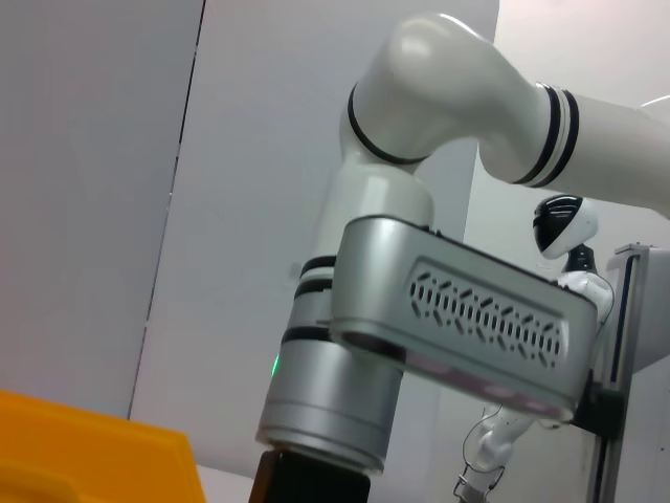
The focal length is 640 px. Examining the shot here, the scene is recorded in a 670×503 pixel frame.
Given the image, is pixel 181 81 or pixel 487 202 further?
pixel 487 202

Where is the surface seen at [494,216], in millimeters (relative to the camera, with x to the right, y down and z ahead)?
(656, -151, 2523)

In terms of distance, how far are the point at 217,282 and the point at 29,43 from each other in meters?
0.376

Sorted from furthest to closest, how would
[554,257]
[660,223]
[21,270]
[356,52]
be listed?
[660,223] > [554,257] > [356,52] > [21,270]

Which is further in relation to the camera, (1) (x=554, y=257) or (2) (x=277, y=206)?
(1) (x=554, y=257)

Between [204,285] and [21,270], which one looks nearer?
[21,270]

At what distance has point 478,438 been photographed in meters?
1.940

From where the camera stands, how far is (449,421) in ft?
7.961

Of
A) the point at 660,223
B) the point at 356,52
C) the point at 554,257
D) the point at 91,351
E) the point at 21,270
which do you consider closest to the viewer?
the point at 21,270

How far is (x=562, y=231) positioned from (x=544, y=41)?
100.4cm

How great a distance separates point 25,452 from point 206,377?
362 mm

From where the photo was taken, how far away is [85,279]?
71.8 centimetres

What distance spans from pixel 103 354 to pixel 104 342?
0.051ft

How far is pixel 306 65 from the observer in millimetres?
863

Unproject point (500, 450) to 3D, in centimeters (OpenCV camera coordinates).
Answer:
(48.5, 54.9, 180.5)

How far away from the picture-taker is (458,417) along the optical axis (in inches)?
95.45

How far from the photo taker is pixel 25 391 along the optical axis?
0.645m

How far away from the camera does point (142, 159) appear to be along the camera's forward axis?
798 millimetres

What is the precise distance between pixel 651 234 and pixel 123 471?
7.930ft

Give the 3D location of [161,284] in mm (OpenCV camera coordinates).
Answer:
(-225, 40, 864)

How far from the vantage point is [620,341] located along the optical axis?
187.8 cm

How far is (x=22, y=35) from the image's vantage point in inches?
22.48

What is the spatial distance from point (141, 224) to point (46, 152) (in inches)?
8.21
